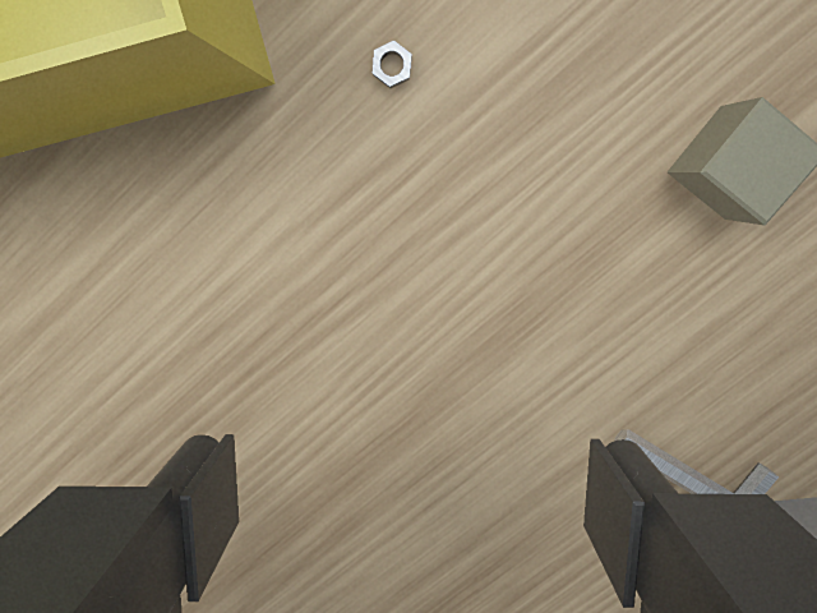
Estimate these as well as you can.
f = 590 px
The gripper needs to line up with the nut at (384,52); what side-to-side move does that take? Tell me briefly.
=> I'd say 1 cm to the left.
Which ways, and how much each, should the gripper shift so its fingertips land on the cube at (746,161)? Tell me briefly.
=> Head 11 cm to the right, 7 cm up and 7 cm forward.
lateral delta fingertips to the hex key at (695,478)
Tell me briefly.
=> Maybe 11 cm to the right.
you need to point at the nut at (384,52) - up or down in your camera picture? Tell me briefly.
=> In the picture, up.
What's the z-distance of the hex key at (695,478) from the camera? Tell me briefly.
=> 24 cm.
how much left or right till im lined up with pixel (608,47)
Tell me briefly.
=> Just about 7 cm to the right.
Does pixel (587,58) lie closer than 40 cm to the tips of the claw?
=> Yes
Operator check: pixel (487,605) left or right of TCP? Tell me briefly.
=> Going by the photo, right.
